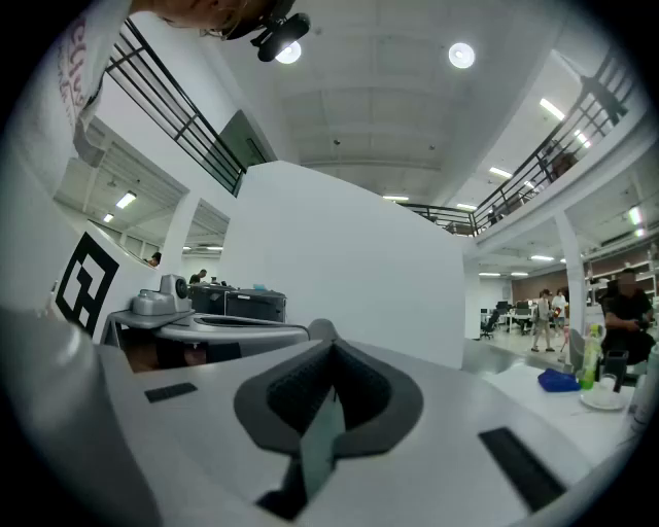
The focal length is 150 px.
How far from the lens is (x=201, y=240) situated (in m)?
4.662

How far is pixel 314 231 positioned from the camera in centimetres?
230.7

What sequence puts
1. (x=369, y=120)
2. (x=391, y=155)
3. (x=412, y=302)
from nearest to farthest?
1. (x=412, y=302)
2. (x=369, y=120)
3. (x=391, y=155)

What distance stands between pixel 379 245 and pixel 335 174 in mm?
5335

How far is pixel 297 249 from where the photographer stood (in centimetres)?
228.2

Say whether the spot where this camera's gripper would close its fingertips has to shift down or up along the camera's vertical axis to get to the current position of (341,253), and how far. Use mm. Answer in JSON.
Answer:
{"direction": "up", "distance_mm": 180}

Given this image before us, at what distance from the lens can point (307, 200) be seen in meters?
2.453

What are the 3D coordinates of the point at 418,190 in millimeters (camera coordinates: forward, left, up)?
(6137, -3828, 3250)

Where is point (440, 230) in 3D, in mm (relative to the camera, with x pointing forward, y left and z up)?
(2087, -1635, 503)

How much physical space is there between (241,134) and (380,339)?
6.430 meters

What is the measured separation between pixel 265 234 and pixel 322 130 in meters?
4.544

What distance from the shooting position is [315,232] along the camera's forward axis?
7.558ft

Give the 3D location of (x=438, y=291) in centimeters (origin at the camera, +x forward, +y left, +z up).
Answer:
(190.0, -144.8, -40.5)

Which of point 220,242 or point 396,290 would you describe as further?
point 220,242

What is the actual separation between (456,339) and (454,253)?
1.248 m

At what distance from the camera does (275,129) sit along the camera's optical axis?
3.632m

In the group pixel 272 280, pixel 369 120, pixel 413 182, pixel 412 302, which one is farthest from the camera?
pixel 413 182

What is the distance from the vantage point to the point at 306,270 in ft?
7.209

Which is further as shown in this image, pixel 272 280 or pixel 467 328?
pixel 467 328

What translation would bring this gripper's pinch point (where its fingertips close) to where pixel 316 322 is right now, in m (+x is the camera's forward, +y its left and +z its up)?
(1.747, 0.207, -0.697)

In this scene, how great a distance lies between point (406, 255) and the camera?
2.061 metres

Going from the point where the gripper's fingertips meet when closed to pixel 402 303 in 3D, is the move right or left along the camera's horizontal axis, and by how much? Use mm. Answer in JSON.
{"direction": "right", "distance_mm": 920}

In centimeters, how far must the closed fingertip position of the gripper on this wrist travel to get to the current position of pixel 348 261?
204.9

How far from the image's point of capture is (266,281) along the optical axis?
2246 mm

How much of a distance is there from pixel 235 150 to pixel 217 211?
3.096 m

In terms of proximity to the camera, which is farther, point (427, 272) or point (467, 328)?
point (467, 328)

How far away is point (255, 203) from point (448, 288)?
11.425 feet
